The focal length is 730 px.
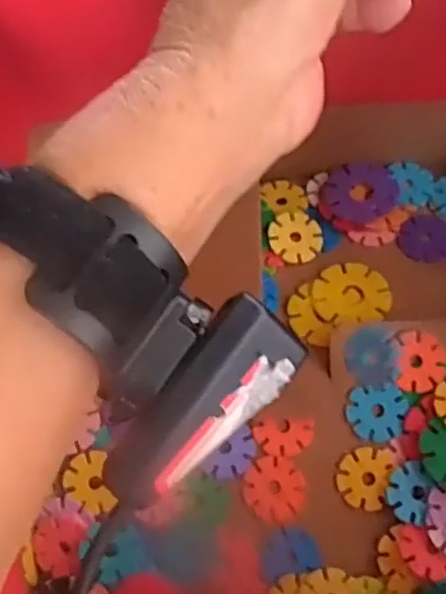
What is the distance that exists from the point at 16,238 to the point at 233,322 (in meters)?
0.069

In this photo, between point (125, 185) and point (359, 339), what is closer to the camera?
point (125, 185)

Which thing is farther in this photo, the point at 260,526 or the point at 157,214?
the point at 260,526

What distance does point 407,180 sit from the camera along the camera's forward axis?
44.5 centimetres

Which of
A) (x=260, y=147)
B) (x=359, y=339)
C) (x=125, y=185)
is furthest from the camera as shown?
(x=359, y=339)

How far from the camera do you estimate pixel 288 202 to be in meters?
0.444

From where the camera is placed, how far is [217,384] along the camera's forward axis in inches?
8.42

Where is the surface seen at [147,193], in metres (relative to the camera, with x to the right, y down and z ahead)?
(-0.019, -0.026, 0.189)

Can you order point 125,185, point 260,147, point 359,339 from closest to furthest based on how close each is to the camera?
1. point 125,185
2. point 260,147
3. point 359,339

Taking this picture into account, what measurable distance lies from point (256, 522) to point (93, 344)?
0.218m

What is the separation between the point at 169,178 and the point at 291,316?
0.742 feet

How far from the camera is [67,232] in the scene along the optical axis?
0.175 metres

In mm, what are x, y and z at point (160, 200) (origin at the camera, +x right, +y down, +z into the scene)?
(-16, -25, 192)

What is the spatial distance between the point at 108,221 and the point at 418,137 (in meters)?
0.319

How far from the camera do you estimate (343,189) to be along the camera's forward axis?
0.439 m

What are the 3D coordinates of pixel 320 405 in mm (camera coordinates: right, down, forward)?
(52, 58, 382)

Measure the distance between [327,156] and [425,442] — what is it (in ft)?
0.625

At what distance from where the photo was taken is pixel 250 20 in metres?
0.191

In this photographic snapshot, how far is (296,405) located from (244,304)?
178 mm

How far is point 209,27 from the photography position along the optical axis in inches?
7.57

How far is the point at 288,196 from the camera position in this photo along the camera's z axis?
449 mm

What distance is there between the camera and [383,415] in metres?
0.378

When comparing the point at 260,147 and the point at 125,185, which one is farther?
the point at 260,147
